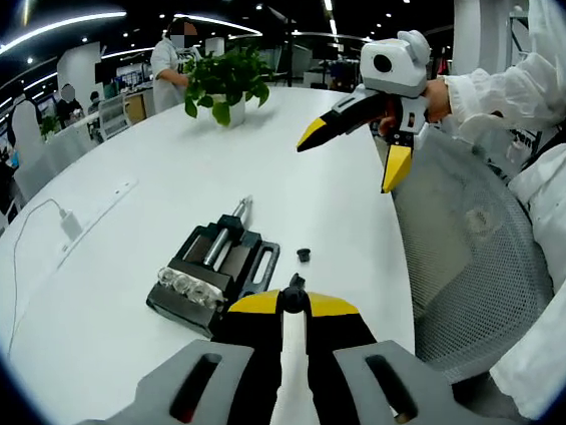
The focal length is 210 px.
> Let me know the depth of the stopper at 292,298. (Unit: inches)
The distance between the lens and the stopper at 292,298 is 5.0 inches.
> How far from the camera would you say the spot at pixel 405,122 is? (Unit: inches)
In camera coordinates, the spot at pixel 405,122 has a depth of 7.4 inches.
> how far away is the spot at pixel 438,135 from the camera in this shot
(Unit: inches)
The z-distance from the camera to the spot at pixel 438,135 is 12.3 inches.
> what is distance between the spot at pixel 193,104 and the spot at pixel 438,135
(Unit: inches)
The spot at pixel 193,104 and the spot at pixel 438,135 sit about 27.9 inches from each other.
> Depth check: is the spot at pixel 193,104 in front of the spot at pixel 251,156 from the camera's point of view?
No.
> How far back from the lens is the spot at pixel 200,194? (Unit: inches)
From where the picture was taken, the spot at pixel 200,194 is about 15.4 inches away.
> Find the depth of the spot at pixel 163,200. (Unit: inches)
Measured from the camera, the spot at pixel 163,200 is 14.8 inches away.
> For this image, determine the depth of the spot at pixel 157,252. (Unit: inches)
The spot at pixel 157,252 lies at roughly 10.9 inches from the camera.
